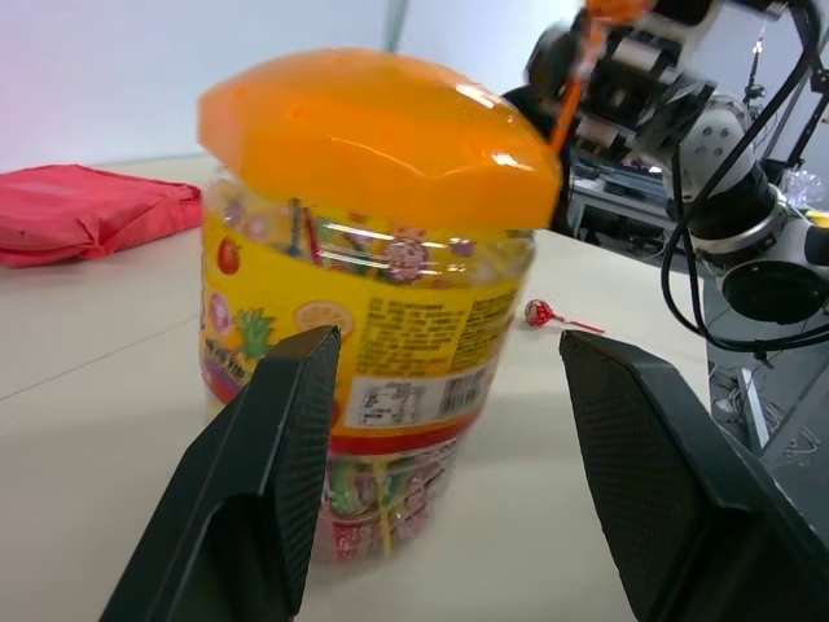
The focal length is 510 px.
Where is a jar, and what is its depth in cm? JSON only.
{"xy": [376, 274], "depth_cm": 15.4}
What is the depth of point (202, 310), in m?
0.194
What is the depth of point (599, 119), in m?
0.259
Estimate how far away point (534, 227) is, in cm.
17.5
